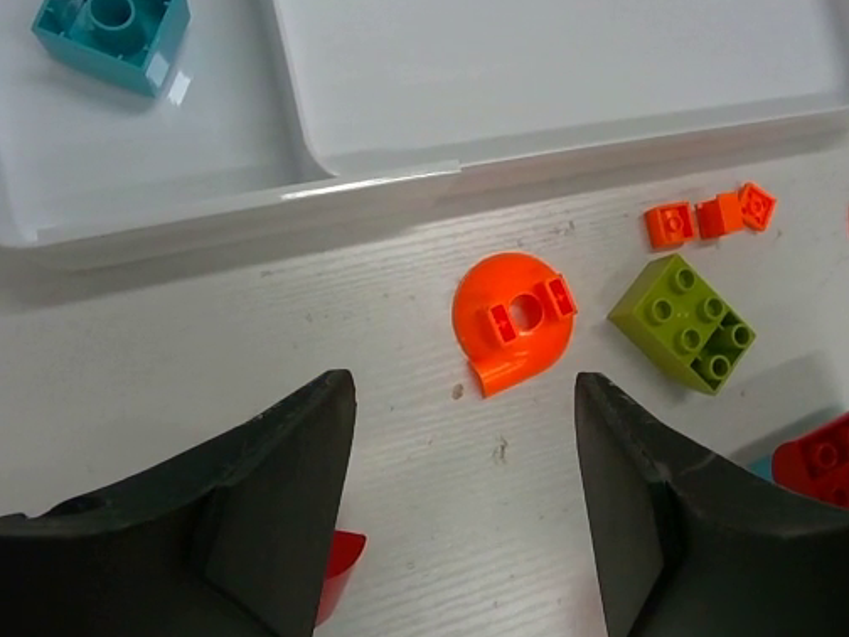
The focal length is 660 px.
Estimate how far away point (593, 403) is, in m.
0.127
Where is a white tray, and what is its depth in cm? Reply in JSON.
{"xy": [403, 44], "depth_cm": 24.2}
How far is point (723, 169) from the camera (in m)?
0.285
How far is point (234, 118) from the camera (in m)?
0.223
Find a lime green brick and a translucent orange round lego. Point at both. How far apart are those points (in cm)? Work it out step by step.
Lime green brick: pixel (672, 314), depth ≈ 24.4 cm
Translucent orange round lego: pixel (516, 309), depth ≈ 24.1 cm
Difference across the image ≈ 5.8 cm
Depth difference = 24.4 - 24.1 = 0.3 cm
Distance = sqrt(difference across the image^2 + depth difference^2) = sqrt(5.8^2 + 0.3^2) = 5.8 cm
